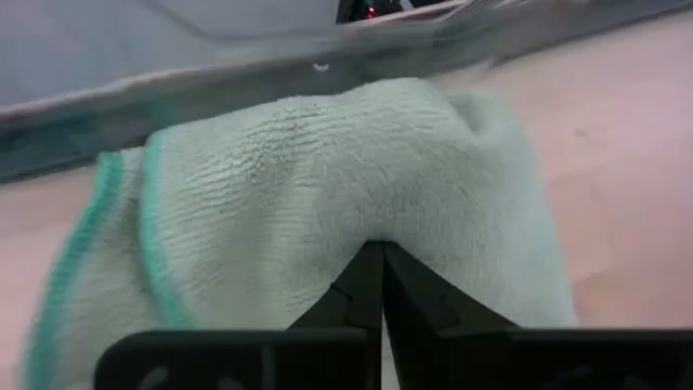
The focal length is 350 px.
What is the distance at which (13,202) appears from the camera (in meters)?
0.131

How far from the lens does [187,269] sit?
0.371 feet

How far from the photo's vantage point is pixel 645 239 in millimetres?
169

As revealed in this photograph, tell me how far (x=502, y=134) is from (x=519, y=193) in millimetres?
22

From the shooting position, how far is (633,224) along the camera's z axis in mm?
168

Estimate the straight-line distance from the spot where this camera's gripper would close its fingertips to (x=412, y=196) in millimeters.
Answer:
22

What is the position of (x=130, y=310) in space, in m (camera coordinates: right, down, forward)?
(-0.081, 0.042, 0.129)

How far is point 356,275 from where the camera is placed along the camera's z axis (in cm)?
8.0

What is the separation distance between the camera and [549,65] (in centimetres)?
16.2

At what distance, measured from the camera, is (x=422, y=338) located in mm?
65

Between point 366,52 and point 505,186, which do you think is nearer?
point 505,186

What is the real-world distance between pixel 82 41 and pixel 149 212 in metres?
0.078

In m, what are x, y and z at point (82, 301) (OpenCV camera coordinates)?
(-0.097, 0.038, 0.126)

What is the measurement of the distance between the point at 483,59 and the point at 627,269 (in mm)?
122

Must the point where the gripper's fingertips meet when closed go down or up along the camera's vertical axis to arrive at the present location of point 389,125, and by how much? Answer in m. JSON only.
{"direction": "up", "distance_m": 0.042}

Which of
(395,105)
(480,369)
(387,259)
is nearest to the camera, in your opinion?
(480,369)

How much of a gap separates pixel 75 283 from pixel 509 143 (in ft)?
0.538

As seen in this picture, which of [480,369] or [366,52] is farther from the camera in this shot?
[366,52]

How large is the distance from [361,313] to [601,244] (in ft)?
0.513

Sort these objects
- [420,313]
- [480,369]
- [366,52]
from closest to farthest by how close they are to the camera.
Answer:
[480,369]
[420,313]
[366,52]

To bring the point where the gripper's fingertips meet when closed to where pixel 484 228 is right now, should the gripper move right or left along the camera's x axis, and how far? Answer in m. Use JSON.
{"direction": "right", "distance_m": 0.035}

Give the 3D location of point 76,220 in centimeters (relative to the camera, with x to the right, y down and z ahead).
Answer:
(-10.6, 0.9, 13.5)

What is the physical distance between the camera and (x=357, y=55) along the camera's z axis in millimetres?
141

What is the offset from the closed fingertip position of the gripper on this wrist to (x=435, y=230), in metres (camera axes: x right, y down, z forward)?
(0.018, -0.009, 0.004)

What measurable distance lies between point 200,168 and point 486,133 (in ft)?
0.320

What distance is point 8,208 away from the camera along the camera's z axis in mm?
130
